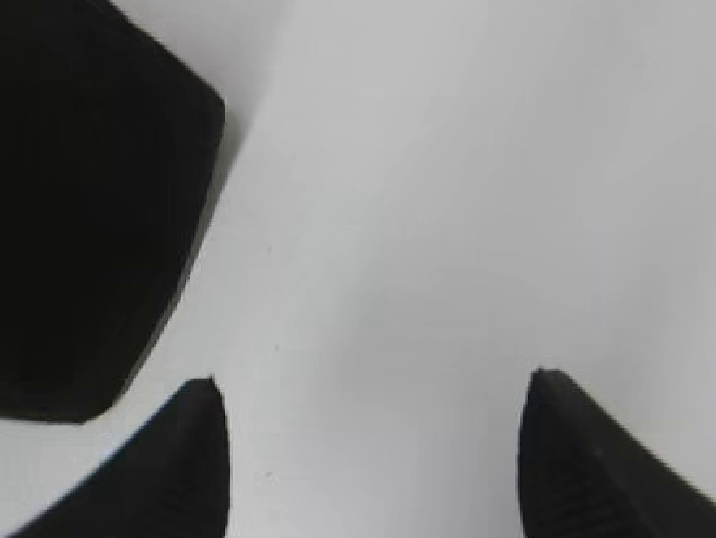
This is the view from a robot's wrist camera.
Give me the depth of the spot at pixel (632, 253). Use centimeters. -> 34.8 cm
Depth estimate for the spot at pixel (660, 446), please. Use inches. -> 13.3 in
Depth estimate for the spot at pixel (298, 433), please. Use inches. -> 13.4 in
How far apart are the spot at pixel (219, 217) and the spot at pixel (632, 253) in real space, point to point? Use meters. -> 0.183 m
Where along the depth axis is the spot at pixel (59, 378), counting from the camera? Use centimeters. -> 28.5 cm
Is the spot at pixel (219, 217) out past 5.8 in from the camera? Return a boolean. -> True
